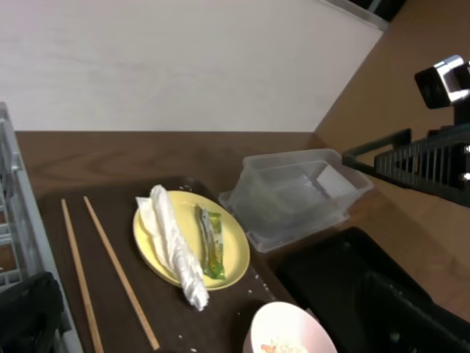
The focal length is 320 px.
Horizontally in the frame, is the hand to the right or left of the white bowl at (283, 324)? left
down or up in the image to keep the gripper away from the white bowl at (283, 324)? up
